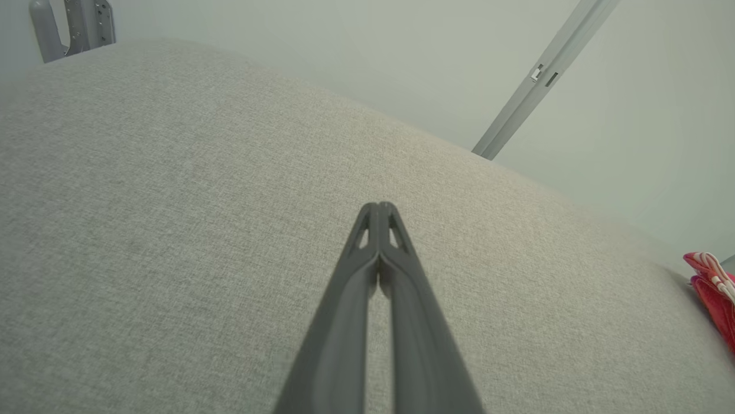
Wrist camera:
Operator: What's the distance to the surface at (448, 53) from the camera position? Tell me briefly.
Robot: The camera is separated from the surface at (448, 53) by 62.9 cm.
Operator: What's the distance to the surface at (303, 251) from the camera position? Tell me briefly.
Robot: The camera is separated from the surface at (303, 251) by 20.1 cm.
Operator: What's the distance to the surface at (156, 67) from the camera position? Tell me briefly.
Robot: The camera is separated from the surface at (156, 67) by 29.7 cm.
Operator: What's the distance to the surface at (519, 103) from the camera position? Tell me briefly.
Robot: The camera is separated from the surface at (519, 103) by 68.6 cm.
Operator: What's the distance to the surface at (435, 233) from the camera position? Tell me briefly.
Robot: The camera is separated from the surface at (435, 233) by 26.1 cm.
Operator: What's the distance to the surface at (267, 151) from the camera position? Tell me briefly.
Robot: The camera is separated from the surface at (267, 151) by 25.6 cm.
